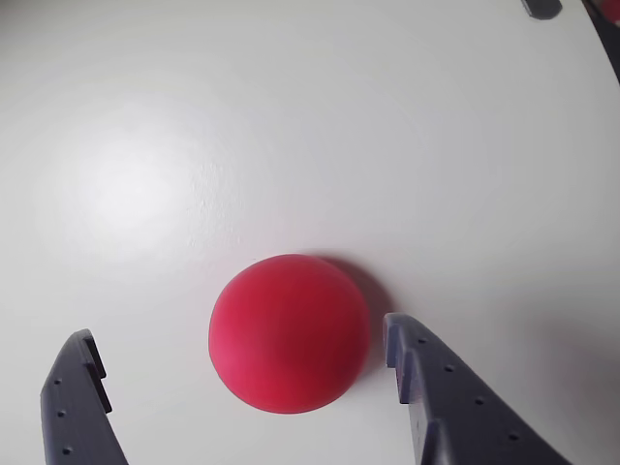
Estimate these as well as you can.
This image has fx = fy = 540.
**Point to the untouched red ball, then give the depth in centimetres. If it isn't there, say None.**
(290, 334), 18 cm

**Looking at this photo, what's the depth of the spot at pixel (197, 441)? In centimetres, please. Roughly is fine. Use a full sentence.**
Measured from the camera, the spot at pixel (197, 441) is 23 cm away.

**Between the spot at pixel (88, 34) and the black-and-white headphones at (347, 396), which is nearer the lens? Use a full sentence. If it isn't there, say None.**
None

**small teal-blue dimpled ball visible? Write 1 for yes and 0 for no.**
0

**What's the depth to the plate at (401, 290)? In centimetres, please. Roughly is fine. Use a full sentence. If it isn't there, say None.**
None

